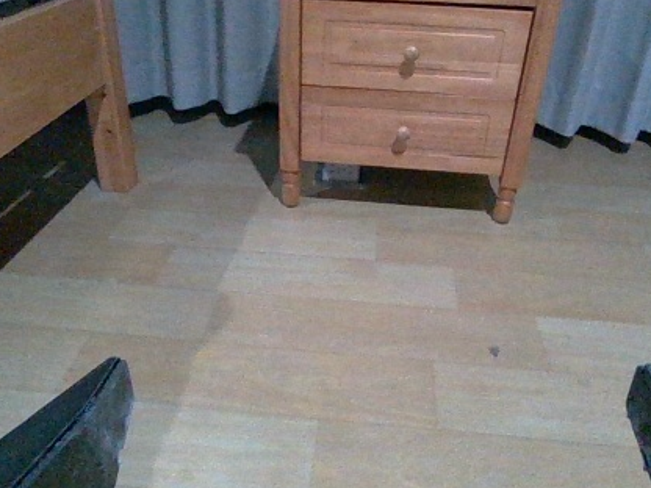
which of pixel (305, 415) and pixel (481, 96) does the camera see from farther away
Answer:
pixel (481, 96)
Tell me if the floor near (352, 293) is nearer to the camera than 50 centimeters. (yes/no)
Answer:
no
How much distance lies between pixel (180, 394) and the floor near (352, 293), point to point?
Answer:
33.2 centimeters
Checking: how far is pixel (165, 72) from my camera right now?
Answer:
143.5 centimeters
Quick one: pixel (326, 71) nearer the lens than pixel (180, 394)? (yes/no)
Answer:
no
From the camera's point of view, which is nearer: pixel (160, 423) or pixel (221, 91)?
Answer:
pixel (160, 423)
